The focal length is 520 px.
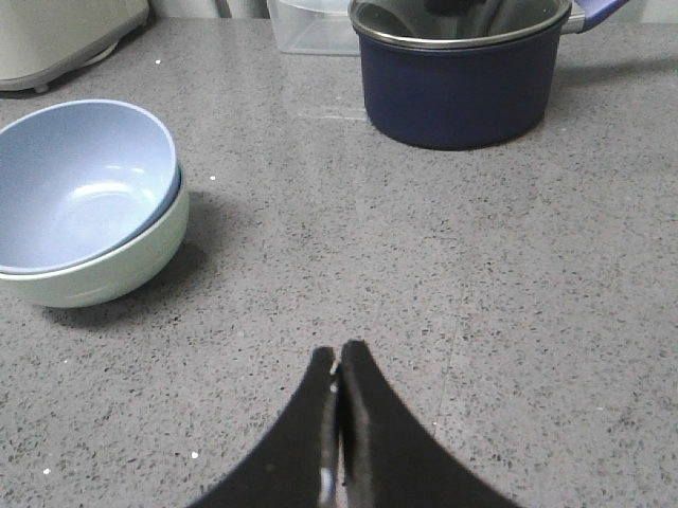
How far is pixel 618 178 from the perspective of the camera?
1.211 feet

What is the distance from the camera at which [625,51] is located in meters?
0.51

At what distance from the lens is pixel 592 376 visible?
10.20 inches

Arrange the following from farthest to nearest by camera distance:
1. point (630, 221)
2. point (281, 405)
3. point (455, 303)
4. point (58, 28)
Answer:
point (58, 28) → point (630, 221) → point (455, 303) → point (281, 405)

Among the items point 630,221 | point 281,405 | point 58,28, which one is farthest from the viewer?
point 58,28

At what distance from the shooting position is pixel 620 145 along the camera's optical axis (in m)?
0.40

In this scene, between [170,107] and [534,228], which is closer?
[534,228]

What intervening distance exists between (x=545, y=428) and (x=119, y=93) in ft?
1.73

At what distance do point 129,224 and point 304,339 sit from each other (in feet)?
0.51

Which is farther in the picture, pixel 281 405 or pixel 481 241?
pixel 481 241

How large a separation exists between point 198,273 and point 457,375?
7.01 inches

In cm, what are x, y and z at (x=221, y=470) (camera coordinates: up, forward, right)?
(-10.7, 24.6, -5.3)

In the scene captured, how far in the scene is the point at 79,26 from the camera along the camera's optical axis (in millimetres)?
605

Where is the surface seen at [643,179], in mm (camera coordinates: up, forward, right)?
(43, 365, 214)

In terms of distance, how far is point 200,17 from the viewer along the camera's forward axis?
2.382 feet

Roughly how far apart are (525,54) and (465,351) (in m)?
0.22

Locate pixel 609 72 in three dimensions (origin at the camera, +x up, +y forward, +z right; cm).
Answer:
(15.5, 48.1, 25.0)

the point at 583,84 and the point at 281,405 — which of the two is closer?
the point at 281,405

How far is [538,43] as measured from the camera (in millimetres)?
369

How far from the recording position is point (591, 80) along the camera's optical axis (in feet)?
1.55

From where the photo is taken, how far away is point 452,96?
0.39 meters

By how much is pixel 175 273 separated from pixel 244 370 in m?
0.10

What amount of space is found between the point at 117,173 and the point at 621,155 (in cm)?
36.6
